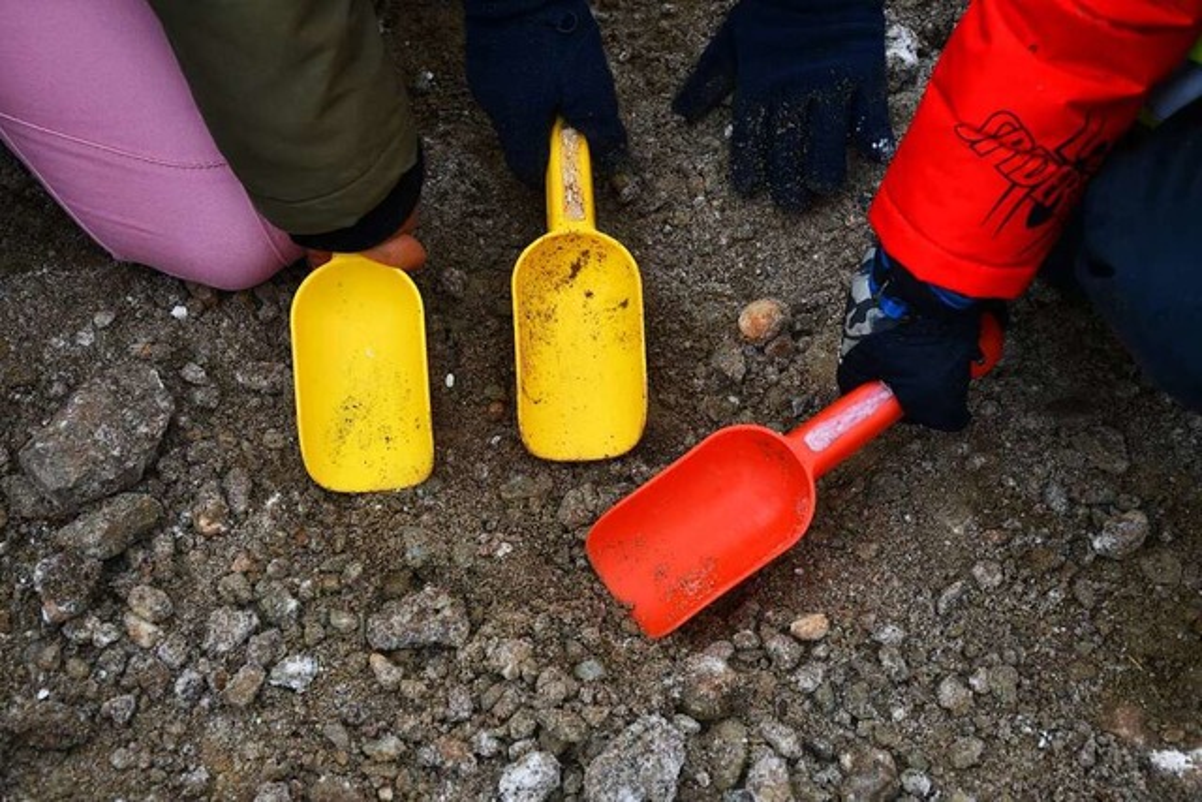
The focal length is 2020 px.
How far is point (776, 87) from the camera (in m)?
1.111
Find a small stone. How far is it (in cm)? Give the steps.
Pixel: (111, 526)
Edge pixels: (62, 547), (162, 506)
Apparent size = √((162 − 62)² + (547 − 506)²) = 108 px
True size ≈ 5.4 cm
Distance from the camera = focal length × true size / apparent size = 2020 × 5.4 / 108 = 101.0 cm
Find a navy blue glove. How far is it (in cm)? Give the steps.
Pixel: (909, 342)
Edge pixels: (861, 265), (966, 425)
Apparent size = √((966 − 861)² + (425 − 265)²) = 191 px
True size ≈ 9.3 cm
Distance from the camera = focal length × true size / apparent size = 2020 × 9.3 / 191 = 98.4 cm
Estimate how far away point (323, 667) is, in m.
0.985
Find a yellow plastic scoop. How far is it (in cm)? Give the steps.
Pixel: (577, 325)
Edge pixels: (566, 126), (585, 457)
Apparent size = √((585 − 566)² + (457 − 126)²) = 332 px
True size ≈ 17.6 cm
Distance from the camera = focal length × true size / apparent size = 2020 × 17.6 / 332 = 107.1 cm
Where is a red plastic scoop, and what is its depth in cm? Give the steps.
Pixel: (731, 506)
Edge pixels: (611, 588), (994, 325)
Apparent size = √((994 − 611)² + (588 − 325)²) = 465 px
True size ≈ 23.5 cm
Distance from the camera = focal length × true size / apparent size = 2020 × 23.5 / 465 = 102.1 cm
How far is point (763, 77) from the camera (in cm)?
111.6
